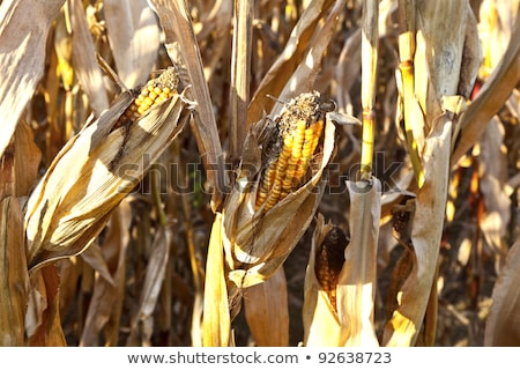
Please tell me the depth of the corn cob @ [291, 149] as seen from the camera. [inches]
About 37.6 inches

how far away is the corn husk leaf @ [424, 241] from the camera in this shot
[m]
About 1.066 meters

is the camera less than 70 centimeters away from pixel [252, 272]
Nope

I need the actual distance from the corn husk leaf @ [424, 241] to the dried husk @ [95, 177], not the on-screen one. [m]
About 0.350 meters

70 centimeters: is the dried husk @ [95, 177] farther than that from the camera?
Yep

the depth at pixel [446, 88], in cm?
About 107.9 centimeters

